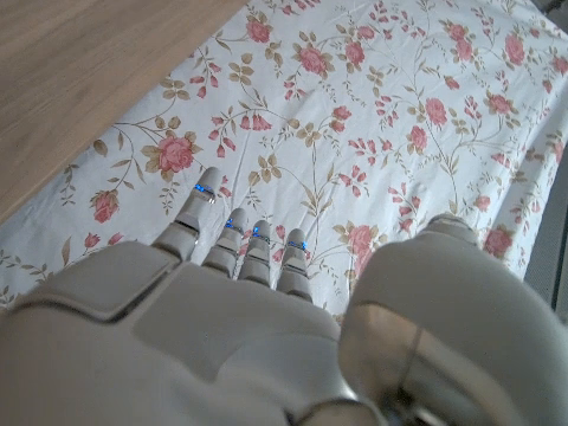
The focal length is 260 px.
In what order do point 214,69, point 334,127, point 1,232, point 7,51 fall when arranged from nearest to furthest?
1. point 7,51
2. point 1,232
3. point 214,69
4. point 334,127

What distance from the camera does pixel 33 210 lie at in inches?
13.28

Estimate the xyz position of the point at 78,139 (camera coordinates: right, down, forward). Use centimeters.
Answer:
(-27.1, -9.0, 33.5)

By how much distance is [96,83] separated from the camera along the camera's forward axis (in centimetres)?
30.4

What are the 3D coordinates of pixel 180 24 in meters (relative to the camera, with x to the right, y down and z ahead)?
(-0.150, -0.250, 0.378)

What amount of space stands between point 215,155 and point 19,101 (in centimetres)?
24.7

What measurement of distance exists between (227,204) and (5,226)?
0.964 feet

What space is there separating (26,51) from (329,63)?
49.5cm

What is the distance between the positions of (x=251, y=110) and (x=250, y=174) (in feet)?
0.369

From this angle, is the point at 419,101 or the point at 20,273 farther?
the point at 419,101

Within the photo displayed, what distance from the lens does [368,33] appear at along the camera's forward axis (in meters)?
0.619

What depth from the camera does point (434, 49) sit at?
26.79 inches

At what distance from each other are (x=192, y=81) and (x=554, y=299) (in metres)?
1.550

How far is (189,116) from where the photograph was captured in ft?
1.445

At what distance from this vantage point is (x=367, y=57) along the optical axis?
23.68 inches

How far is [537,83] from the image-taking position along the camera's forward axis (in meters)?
0.780

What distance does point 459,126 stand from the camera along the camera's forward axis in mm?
653

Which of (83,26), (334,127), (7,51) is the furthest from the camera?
(334,127)

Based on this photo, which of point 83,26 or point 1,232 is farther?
point 1,232

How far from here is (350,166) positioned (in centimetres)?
53.4

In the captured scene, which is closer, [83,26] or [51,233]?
[83,26]

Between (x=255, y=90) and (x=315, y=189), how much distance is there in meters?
0.204

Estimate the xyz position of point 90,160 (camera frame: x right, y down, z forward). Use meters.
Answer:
(-0.285, -0.071, 0.373)
